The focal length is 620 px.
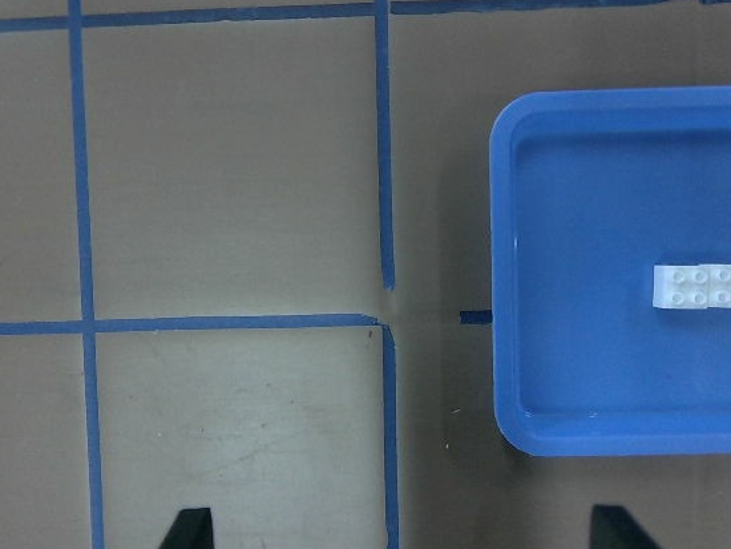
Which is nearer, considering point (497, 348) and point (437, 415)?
point (497, 348)

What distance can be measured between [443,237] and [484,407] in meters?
0.138

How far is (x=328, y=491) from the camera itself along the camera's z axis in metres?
0.489

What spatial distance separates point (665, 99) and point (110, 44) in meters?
0.418

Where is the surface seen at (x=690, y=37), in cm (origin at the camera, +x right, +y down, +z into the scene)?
(24.7, -18.0, 47.6)

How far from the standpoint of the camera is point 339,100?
48.3cm

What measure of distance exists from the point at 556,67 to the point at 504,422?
0.892 ft

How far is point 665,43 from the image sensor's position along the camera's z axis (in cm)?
47.6

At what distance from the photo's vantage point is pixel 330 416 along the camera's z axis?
0.487 meters

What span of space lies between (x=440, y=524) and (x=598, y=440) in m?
0.140

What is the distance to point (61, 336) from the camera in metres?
0.491

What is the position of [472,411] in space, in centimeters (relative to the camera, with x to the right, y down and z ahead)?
(8.4, 10.8, 48.5)

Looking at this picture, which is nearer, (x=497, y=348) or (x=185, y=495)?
(x=497, y=348)

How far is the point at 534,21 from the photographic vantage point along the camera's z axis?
47.8 cm

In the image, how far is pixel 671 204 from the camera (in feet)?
1.566

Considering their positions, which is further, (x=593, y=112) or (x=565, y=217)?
(x=565, y=217)

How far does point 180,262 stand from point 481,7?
306mm

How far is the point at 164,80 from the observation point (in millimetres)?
485

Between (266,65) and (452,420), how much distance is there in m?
0.314

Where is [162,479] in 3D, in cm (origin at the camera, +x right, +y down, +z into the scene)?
(-16.4, 16.6, 49.2)

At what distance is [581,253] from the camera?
0.479 meters
